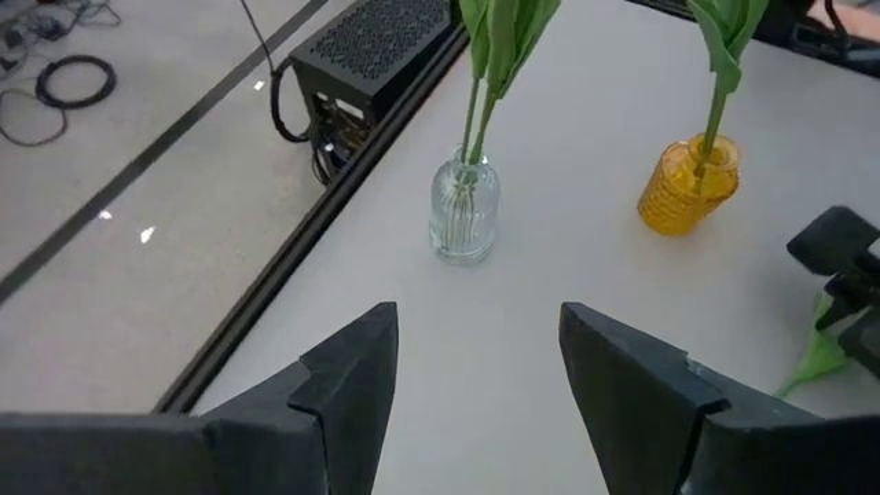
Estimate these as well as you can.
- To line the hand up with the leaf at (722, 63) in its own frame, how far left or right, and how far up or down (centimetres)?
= 17.3 right and 7.3 up
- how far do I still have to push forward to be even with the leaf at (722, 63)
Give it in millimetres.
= 220
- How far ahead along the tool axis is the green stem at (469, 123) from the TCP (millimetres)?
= 252
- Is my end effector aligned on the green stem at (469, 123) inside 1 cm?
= No
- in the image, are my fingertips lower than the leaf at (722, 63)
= Yes
